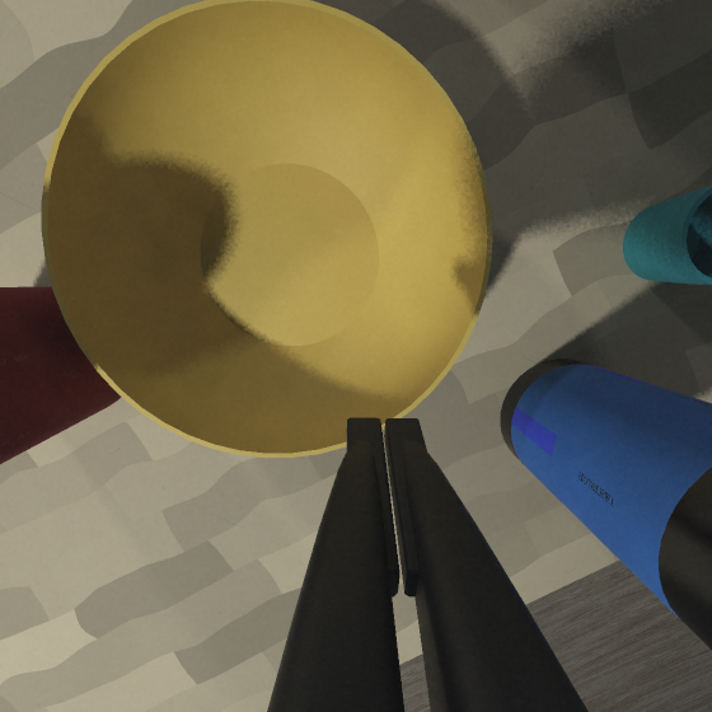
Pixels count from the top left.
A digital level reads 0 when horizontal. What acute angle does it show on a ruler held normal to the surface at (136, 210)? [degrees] 41 degrees.
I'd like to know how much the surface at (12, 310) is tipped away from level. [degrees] 90 degrees.
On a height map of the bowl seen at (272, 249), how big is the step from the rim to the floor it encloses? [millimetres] 53 mm.
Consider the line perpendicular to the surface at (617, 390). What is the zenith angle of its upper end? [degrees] 90 degrees.
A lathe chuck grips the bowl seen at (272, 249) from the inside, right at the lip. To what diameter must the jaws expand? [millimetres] 158 mm.
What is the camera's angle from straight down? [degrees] 11 degrees.
